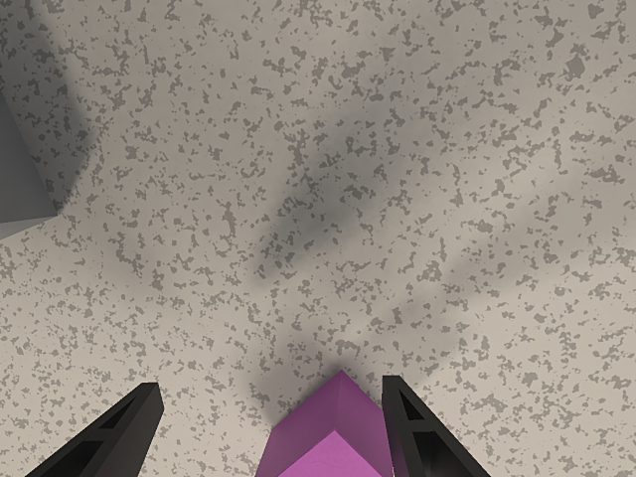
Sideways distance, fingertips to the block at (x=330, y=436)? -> 16 mm to the right
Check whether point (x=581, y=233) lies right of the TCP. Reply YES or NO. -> YES
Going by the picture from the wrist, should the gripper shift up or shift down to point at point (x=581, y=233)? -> up
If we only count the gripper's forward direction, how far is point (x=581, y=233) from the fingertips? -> 24 mm
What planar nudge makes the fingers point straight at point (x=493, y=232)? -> 66 mm to the right, 37 mm up
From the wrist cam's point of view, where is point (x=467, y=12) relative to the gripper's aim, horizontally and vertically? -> 55 mm to the right, 97 mm up
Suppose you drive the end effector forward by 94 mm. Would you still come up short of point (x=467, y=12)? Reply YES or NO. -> NO
